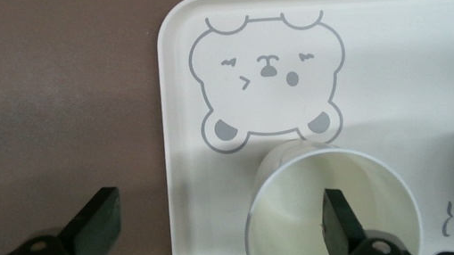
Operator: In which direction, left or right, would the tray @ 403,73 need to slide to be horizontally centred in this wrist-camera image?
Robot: left
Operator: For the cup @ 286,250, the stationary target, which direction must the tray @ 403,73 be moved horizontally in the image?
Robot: left
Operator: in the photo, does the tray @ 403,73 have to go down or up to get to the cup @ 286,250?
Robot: down
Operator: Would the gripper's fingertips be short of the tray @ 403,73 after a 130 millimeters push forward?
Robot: no
